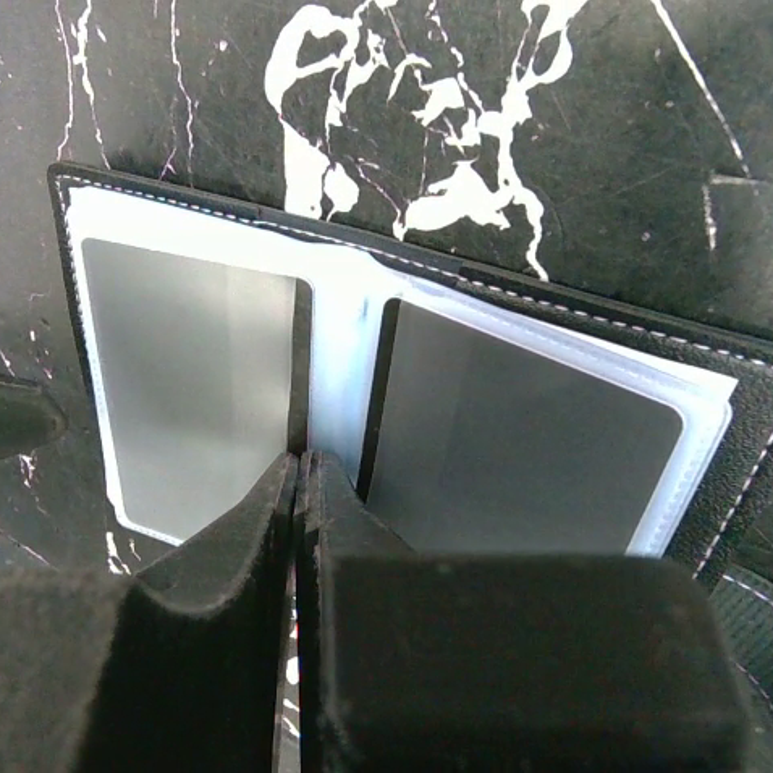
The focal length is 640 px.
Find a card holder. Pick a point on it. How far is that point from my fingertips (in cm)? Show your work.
Where the fingertips would meet: at (301, 462), depth ~ 14.9 cm
Card holder: at (505, 413), depth ~ 11.6 cm
Forward = object depth - fingertip depth = 11.6 - 14.9 = -3.3 cm
Right of the fingertips ~ 3.9 cm
Down from the fingertips ~ -1.3 cm
Straight-line distance = sqrt(forward**2 + right**2 + down**2) = sqrt((-3.3)**2 + 3.9**2 + (-1.3)**2) = 5.3 cm
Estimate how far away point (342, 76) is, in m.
0.11
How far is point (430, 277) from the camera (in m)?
0.12
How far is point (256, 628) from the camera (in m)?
0.06
